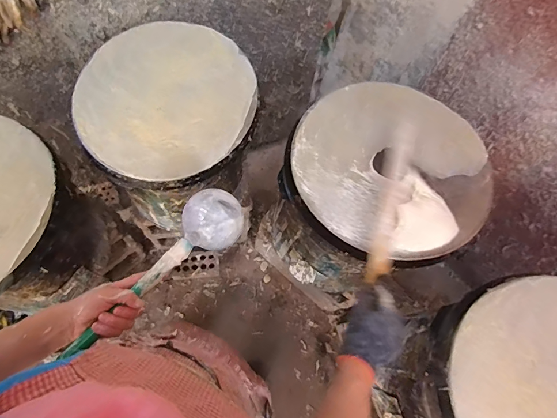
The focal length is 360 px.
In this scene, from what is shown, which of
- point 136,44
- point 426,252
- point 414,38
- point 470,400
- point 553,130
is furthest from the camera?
point 414,38

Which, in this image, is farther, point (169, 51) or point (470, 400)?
point (169, 51)

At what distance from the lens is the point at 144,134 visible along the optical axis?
2.406ft

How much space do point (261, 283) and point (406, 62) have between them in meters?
0.919

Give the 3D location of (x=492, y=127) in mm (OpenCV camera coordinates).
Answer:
(554, -216, 1074)

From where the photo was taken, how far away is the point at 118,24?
3.037ft

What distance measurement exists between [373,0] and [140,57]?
2.384 feet

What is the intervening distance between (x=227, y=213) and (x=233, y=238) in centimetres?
4.1

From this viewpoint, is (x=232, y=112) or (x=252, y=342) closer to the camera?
(x=232, y=112)

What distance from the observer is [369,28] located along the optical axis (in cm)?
121.5

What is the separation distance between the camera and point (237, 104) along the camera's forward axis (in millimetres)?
754

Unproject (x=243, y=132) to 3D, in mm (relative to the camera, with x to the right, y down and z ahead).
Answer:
(-75, -155, 739)

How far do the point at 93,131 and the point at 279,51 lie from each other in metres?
0.746

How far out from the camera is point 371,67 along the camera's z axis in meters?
1.290

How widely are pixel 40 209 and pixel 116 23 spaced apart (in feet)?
1.906

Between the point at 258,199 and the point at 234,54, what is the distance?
98.0 cm

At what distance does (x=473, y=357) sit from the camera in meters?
0.639

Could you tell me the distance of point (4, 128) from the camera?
670 mm

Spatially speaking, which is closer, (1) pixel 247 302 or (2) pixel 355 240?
(2) pixel 355 240

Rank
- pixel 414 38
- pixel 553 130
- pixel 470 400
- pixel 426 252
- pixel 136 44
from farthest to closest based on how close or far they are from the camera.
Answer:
pixel 414 38 > pixel 553 130 > pixel 136 44 > pixel 426 252 > pixel 470 400

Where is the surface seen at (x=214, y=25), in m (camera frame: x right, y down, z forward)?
(-0.190, -0.533, 1.049)

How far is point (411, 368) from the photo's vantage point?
804 mm

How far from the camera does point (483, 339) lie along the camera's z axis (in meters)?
0.652
